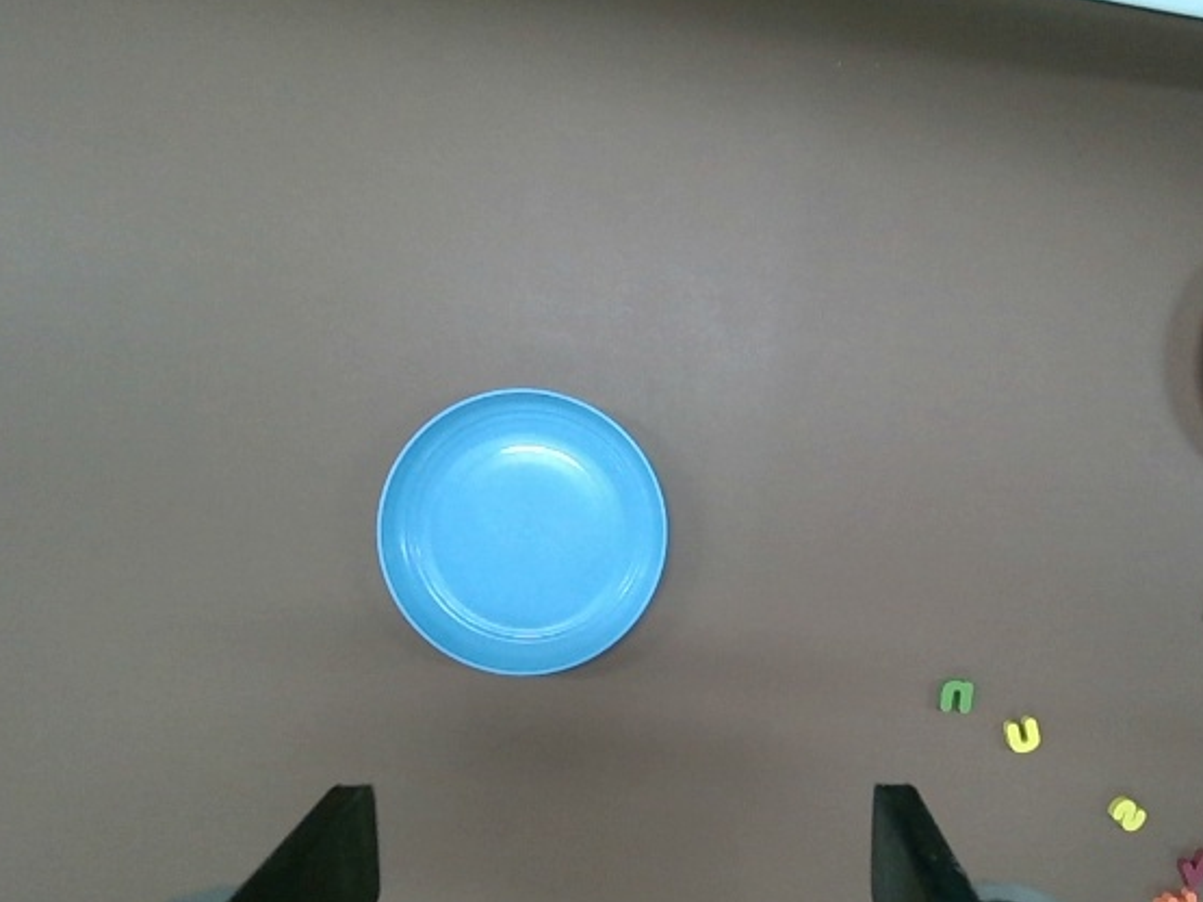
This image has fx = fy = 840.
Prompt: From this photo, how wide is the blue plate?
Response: 19.9cm.

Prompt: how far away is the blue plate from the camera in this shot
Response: 59.6cm.

